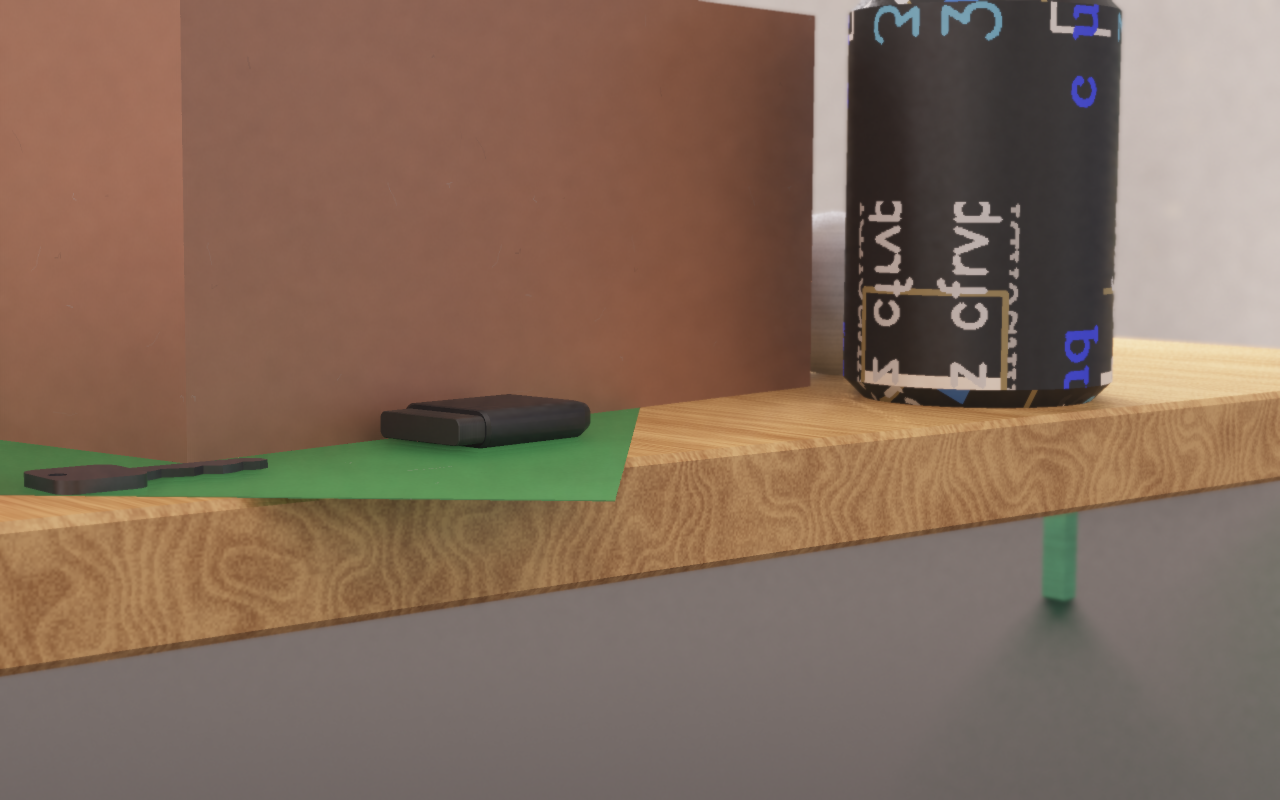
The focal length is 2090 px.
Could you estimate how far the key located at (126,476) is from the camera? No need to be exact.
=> about 44 centimetres
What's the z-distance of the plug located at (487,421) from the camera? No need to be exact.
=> about 51 centimetres
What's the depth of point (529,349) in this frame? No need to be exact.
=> about 57 centimetres
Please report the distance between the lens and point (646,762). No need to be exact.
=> about 267 centimetres
